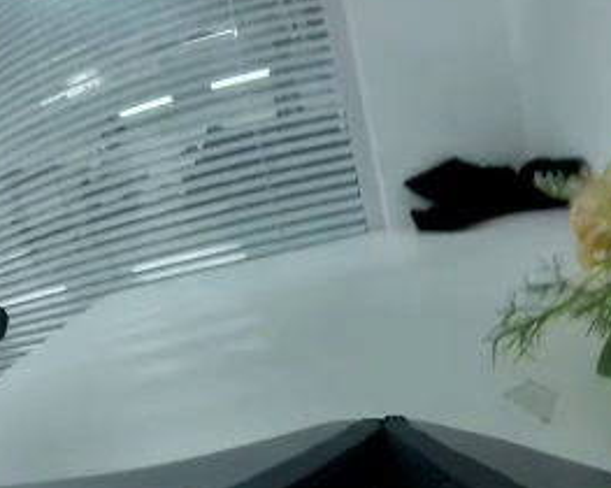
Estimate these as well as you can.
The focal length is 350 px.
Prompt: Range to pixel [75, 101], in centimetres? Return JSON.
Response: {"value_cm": 59.1}

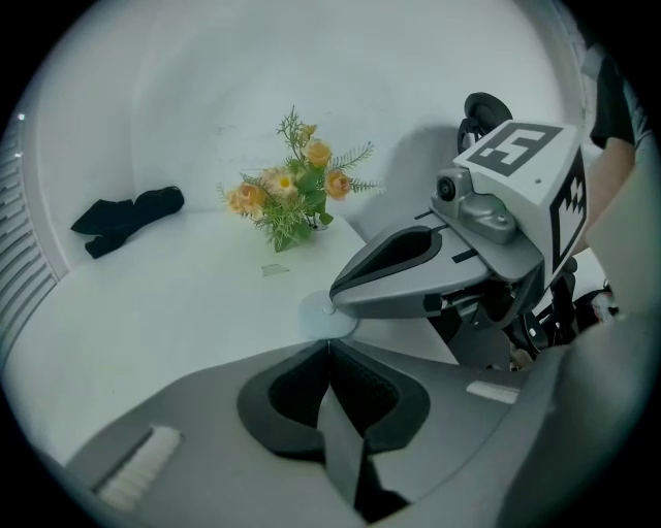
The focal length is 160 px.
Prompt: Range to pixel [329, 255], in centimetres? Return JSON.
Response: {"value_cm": 23.2}

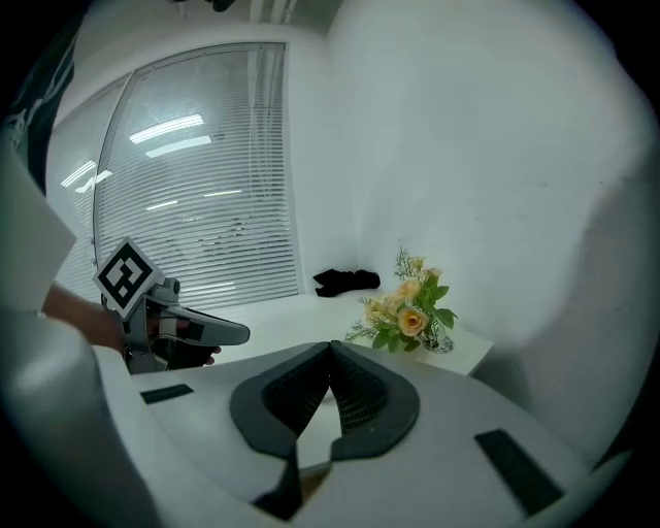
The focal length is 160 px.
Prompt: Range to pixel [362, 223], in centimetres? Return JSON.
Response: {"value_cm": 67.8}

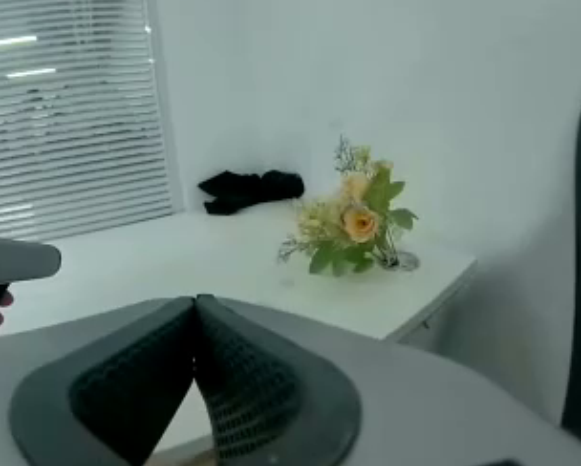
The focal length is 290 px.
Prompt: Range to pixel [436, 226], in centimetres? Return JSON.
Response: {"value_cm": 52.0}

